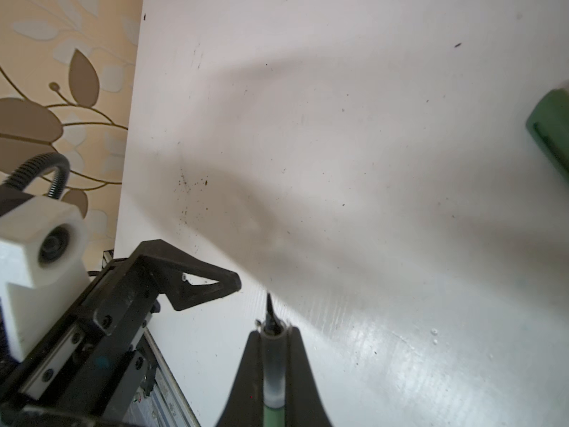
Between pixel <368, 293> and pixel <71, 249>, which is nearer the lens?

pixel <71, 249>

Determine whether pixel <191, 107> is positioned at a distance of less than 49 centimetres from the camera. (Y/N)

Y

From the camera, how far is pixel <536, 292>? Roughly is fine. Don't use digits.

twelve centimetres

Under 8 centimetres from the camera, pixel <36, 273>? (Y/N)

N

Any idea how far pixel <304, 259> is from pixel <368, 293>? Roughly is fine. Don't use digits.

six centimetres

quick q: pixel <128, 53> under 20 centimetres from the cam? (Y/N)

N

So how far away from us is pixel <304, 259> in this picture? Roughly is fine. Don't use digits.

twenty-one centimetres

